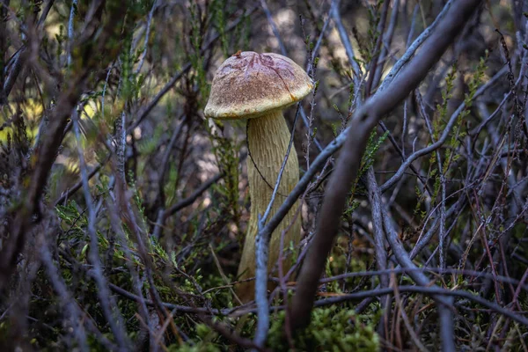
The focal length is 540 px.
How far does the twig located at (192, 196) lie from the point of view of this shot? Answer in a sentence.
It's about 43.7 centimeters away.

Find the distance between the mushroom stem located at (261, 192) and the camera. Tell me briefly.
Estimated at 34.2 centimeters.

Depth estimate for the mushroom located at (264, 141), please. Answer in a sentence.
I'd say 33.0 centimeters.

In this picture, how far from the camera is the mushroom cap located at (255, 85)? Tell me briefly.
Somewhere near 29.6 centimeters.

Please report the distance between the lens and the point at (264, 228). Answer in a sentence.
The point at (264, 228) sits about 25.1 centimeters away.

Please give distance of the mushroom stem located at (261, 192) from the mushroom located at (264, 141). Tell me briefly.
About 3.4 centimeters.

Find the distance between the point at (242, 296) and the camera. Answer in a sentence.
The point at (242, 296) sits about 35.7 centimeters away.

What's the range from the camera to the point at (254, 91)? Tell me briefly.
29.5 centimeters.

